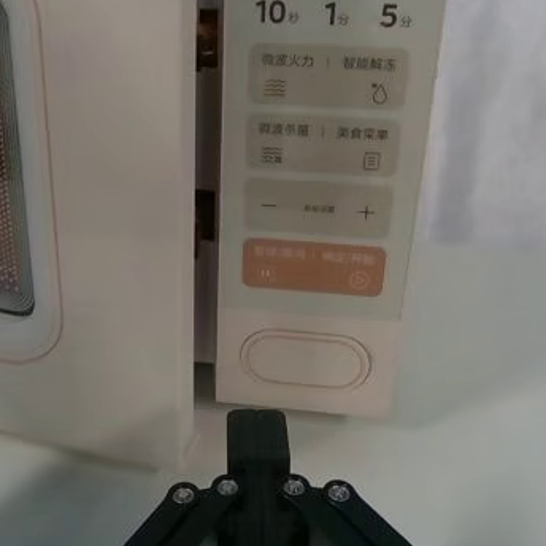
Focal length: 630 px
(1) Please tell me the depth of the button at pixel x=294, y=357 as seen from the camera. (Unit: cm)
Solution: approximately 28.1 cm
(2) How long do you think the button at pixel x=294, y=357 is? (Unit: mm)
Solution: approximately 57 mm
